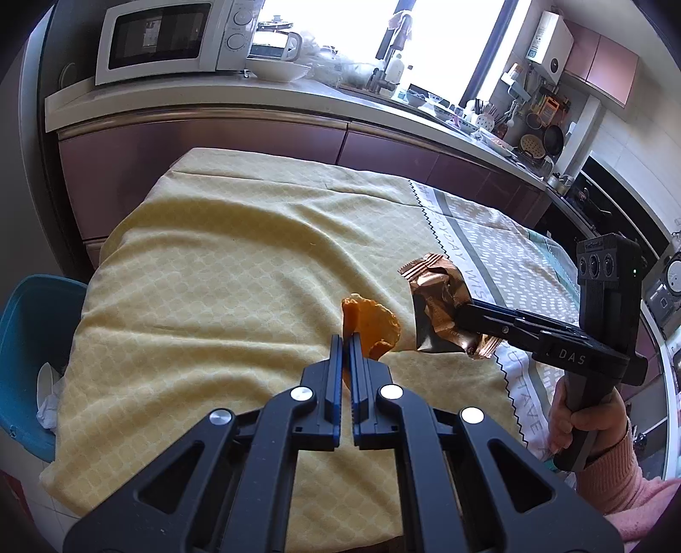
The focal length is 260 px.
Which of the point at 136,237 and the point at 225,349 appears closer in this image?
the point at 225,349

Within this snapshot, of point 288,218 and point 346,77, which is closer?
point 288,218

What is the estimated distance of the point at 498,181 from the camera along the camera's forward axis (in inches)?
38.05

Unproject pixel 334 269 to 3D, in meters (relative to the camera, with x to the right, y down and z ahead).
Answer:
(-0.008, -0.005, 0.236)

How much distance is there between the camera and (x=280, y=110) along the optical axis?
1.552ft

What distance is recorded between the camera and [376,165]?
26.86 inches

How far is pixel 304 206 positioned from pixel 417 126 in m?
0.548

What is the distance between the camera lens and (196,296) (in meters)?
0.173

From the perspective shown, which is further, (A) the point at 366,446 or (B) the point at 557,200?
(B) the point at 557,200

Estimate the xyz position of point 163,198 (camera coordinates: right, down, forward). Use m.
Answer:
(-0.178, -0.076, 0.206)

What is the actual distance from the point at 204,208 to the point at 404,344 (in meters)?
0.220

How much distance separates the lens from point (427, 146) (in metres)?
0.696

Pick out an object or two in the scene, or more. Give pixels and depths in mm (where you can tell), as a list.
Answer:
- tablecloth [204, 298]: 175 mm
- orange peel [375, 323]: 124 mm
- blue bin [26, 340]

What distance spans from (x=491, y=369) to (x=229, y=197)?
0.326 m

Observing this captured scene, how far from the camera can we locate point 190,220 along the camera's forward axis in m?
0.215

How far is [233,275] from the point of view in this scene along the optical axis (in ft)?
0.649

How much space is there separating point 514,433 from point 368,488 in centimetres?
14.9

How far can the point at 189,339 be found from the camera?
5.88 inches
